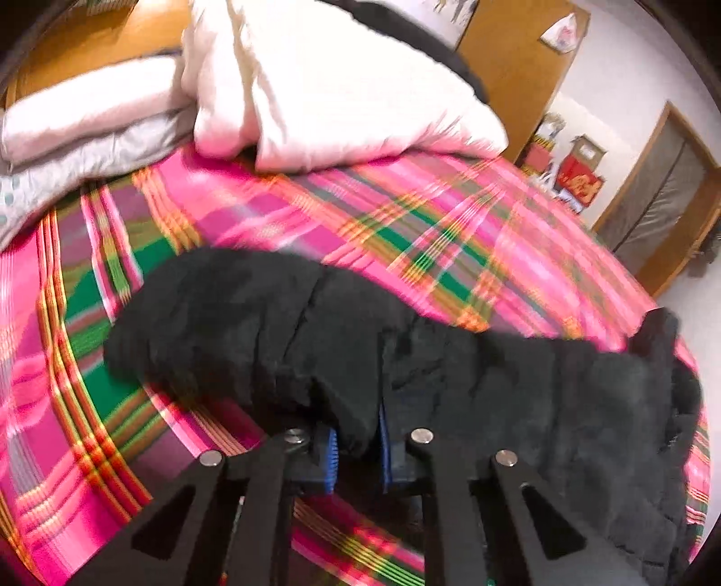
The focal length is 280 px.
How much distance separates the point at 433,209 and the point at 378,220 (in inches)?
3.75

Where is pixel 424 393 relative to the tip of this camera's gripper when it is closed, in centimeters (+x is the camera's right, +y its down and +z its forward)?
(3.8, 1.1, 1.2)

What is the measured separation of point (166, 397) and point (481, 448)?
0.17 meters

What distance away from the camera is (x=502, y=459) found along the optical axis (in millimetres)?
63

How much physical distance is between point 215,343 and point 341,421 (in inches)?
2.21

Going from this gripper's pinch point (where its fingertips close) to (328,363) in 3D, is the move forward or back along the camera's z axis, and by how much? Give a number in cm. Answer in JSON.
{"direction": "back", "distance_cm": 2.8}

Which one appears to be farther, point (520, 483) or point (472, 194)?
point (472, 194)

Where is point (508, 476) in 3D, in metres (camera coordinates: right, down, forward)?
(0.041, 0.044, 0.056)

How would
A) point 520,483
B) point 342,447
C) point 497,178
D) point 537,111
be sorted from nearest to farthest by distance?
point 520,483
point 342,447
point 497,178
point 537,111

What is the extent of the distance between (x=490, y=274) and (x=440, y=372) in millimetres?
161

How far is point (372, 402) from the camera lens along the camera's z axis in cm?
9.6

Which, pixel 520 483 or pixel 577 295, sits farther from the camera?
pixel 577 295

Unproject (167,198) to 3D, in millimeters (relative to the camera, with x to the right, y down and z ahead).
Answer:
(-180, -107, 204)

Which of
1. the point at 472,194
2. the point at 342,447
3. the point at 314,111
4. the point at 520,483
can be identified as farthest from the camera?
the point at 472,194

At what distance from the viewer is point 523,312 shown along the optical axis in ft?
0.79

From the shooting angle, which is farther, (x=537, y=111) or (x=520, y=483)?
(x=537, y=111)

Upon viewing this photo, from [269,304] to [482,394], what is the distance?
0.412 ft

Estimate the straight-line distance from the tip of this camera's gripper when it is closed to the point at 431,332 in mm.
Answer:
63

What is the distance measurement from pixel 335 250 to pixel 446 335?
0.11m

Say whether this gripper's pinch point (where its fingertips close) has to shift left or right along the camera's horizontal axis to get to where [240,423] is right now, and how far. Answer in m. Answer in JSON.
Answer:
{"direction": "left", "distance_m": 0.055}

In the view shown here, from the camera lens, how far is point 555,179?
1.70m

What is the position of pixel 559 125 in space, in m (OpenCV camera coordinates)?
(1.710, -1.547, 1.454)

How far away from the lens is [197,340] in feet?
0.32

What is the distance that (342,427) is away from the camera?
8.8cm

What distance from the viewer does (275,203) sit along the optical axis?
0.23m

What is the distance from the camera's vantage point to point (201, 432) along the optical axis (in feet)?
0.35

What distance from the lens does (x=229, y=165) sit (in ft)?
0.86
